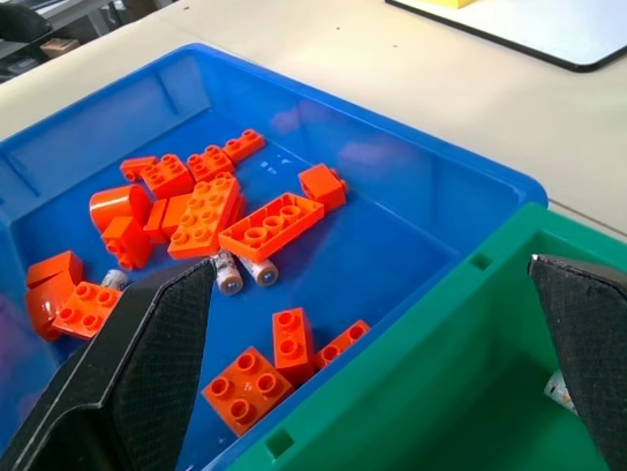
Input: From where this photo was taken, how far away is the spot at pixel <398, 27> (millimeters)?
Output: 480 mm
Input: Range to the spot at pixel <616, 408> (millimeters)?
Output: 73 mm
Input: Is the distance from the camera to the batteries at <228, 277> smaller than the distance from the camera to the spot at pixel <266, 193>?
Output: Yep
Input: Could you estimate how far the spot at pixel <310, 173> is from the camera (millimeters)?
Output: 300 mm
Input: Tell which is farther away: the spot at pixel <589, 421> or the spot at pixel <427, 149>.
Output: The spot at pixel <427, 149>
